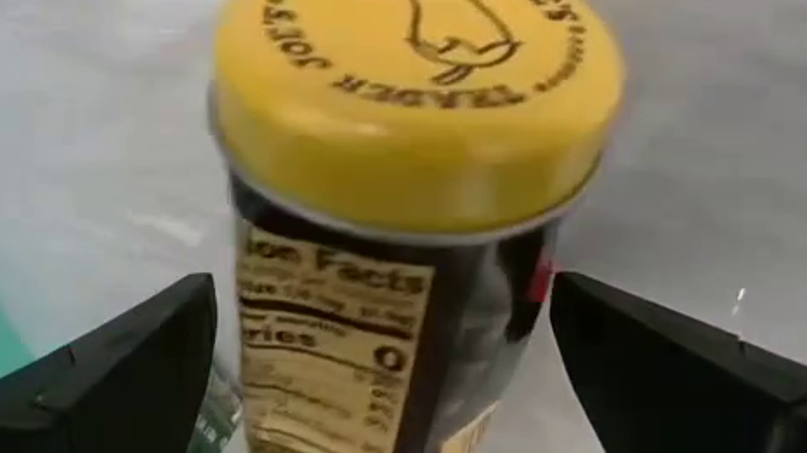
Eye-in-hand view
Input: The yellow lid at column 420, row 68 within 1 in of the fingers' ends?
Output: No
